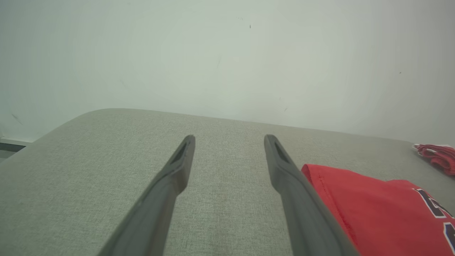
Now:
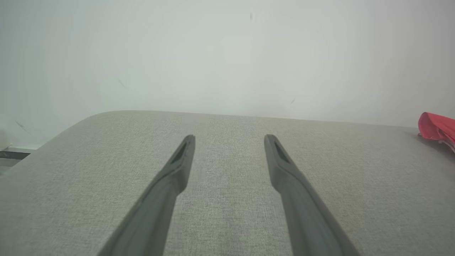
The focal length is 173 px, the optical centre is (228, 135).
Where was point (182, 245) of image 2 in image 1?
[175, 236]
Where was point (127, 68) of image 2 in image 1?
[128, 68]
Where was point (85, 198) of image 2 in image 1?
[83, 189]
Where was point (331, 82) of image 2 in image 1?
[323, 93]
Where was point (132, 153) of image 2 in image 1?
[130, 149]
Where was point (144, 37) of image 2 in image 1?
[147, 39]
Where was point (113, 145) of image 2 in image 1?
[112, 141]
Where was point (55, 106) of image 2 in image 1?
[53, 100]
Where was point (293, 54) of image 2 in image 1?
[288, 64]
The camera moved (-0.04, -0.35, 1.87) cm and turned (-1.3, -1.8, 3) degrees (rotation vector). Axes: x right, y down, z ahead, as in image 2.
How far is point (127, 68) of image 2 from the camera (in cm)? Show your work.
In image 1: (128, 68)
Lens distortion: small
Corrected for the turn = (128, 68) rotated by (1.3, 1.8, -3) degrees = (131, 70)
Disparity in x = 131 − 127 = 4 px, too small to triangulate
Depth by eye ≈ 56.1 cm
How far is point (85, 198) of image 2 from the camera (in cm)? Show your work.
In image 1: (83, 189)
Lens distortion: too large to triangulate
Depth by eye ≈ 21.2 cm
